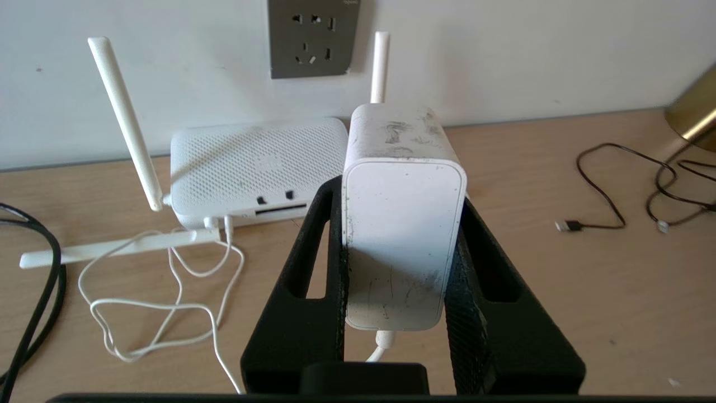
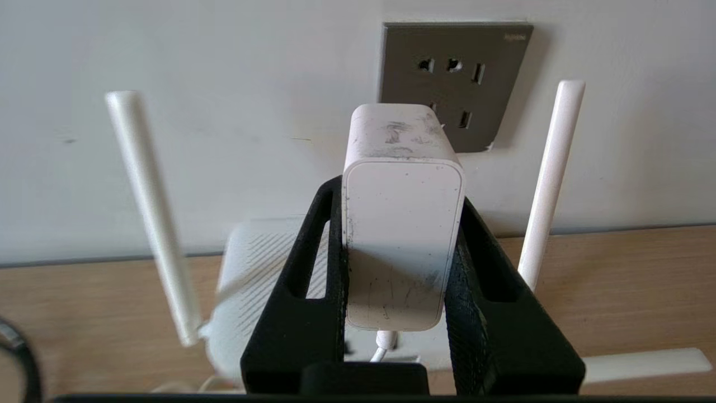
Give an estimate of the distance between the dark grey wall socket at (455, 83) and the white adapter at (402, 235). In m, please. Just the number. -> 0.18
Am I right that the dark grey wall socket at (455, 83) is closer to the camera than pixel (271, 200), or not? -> yep
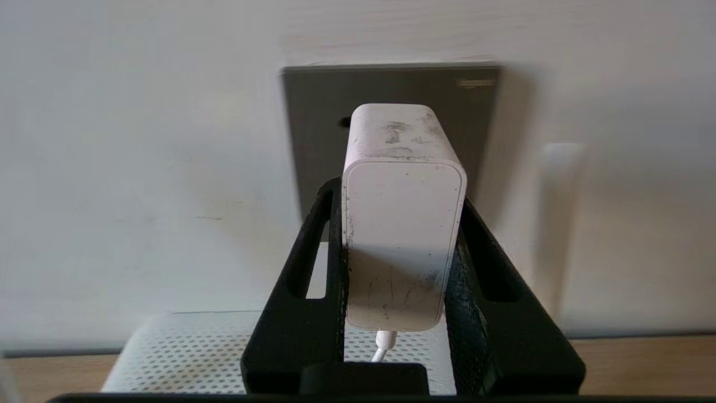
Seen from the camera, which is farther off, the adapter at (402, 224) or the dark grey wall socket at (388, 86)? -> dark grey wall socket
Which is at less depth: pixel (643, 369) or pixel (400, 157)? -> pixel (400, 157)
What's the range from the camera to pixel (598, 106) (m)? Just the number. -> 0.18
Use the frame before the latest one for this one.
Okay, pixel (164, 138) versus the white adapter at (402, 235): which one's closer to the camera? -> white adapter at (402, 235)
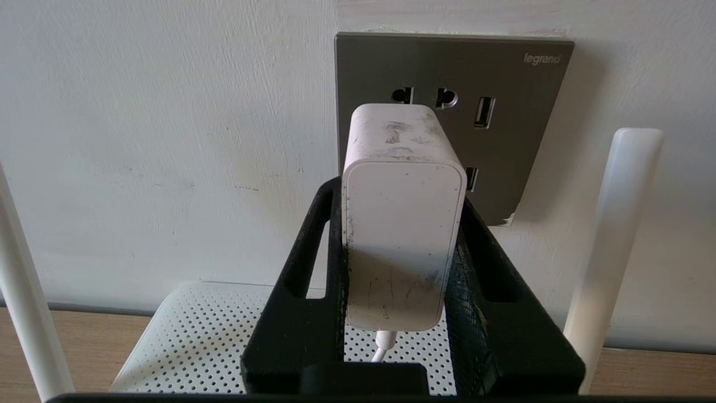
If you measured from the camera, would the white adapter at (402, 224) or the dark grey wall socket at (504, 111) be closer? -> white adapter
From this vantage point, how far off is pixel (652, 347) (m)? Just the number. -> 0.26
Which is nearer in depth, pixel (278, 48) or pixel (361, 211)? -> pixel (361, 211)
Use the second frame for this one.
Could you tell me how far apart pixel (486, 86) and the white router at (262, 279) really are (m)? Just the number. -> 0.21
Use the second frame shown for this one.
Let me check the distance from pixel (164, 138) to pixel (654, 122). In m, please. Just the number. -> 0.39
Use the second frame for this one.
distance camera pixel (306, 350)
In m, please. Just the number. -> 0.07
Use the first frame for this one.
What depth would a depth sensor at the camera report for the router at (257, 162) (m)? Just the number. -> 0.41
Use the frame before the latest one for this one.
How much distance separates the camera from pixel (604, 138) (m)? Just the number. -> 0.19
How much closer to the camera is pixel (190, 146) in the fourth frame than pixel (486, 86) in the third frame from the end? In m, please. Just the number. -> 0.05
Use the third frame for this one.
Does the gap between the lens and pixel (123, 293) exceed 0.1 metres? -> yep
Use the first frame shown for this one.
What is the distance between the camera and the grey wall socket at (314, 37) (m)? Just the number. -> 0.37
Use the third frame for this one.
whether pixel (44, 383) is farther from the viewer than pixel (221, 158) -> yep
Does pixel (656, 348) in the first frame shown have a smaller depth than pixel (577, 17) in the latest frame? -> nope
